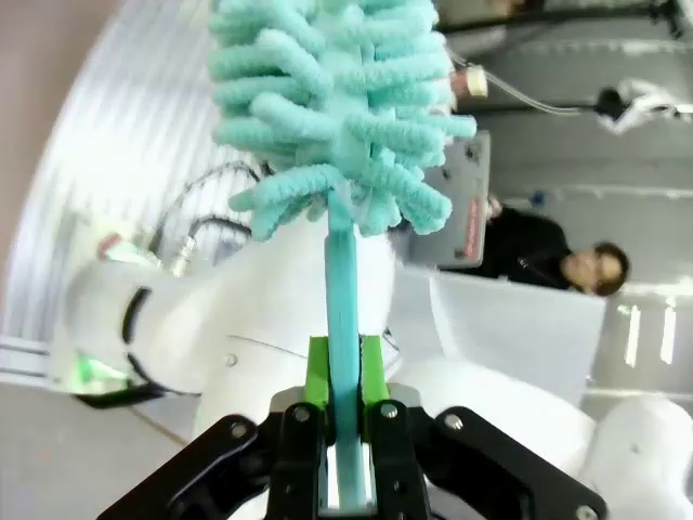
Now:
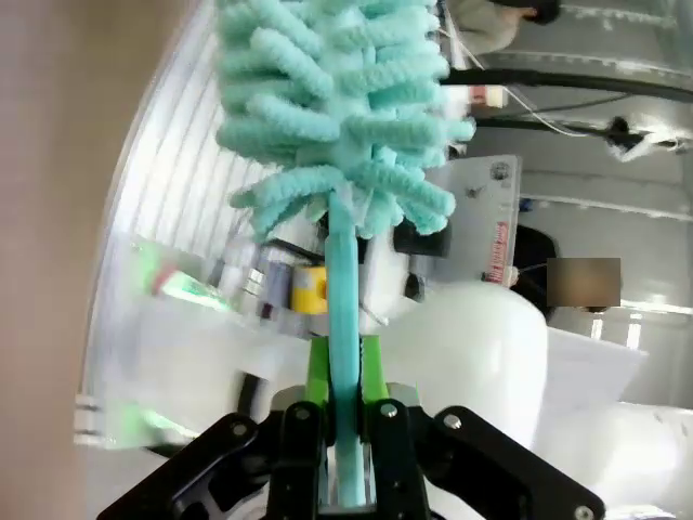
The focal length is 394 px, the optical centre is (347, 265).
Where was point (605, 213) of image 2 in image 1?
[621, 202]
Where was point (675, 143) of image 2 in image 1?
[668, 108]
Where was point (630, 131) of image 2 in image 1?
[622, 101]
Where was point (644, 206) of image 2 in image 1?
[661, 191]
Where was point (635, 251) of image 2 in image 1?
[653, 239]
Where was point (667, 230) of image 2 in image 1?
[686, 214]
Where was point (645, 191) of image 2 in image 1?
[661, 175]
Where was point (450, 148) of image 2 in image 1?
hidden
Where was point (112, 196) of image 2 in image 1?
[23, 150]
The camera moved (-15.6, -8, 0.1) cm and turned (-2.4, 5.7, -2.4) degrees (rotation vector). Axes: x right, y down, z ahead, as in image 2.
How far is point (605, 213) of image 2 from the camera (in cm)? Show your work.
Same point in image 1: (621, 202)
Lens distortion: too large to triangulate
Estimated depth ≈ 210.1 cm
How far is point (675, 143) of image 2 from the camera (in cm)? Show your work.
Same point in image 1: (668, 108)
Lens distortion: too large to triangulate
Estimated depth ≈ 95.0 cm
